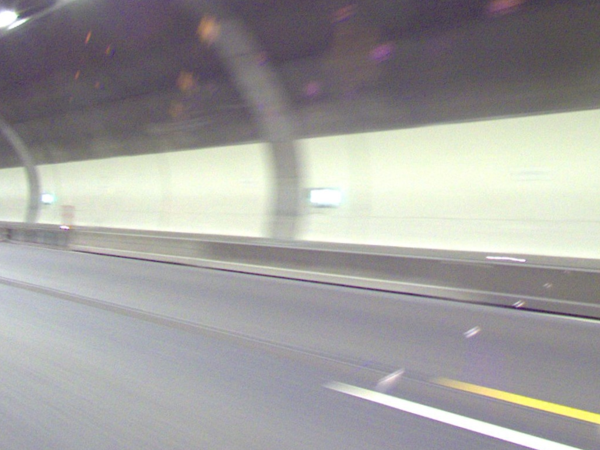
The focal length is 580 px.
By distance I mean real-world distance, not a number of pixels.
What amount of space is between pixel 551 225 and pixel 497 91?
306 cm

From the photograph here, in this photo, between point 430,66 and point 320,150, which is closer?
point 430,66

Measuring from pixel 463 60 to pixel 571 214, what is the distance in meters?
4.02

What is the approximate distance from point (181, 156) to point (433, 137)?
11.1 m

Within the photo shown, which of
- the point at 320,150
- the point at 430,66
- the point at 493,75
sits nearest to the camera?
the point at 493,75

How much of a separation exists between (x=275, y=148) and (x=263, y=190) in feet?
4.96

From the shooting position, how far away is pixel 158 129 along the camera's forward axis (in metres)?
22.2

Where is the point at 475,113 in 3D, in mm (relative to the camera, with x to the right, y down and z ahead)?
(4049, -2475, 12993)

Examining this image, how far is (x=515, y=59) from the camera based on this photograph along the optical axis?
11.7 m

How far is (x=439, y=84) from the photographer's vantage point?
13.3 metres

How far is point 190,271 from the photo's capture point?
11134 millimetres

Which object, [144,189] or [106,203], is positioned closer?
[144,189]

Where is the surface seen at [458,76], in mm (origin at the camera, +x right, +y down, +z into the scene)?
(3601, -3279, 12795)

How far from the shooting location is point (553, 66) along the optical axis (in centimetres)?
1128

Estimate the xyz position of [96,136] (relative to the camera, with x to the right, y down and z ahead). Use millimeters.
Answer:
(-8657, -3712, 25578)

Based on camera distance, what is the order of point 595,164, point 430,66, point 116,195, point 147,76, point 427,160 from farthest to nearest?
point 116,195 → point 147,76 → point 427,160 → point 430,66 → point 595,164

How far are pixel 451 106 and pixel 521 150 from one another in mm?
1956

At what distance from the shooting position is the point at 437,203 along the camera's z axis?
557 inches

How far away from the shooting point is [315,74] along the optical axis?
15.5 m

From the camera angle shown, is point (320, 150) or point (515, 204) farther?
point (320, 150)

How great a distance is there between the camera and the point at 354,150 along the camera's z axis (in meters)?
15.9

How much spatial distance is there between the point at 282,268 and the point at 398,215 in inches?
223

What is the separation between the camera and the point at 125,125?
2348 cm
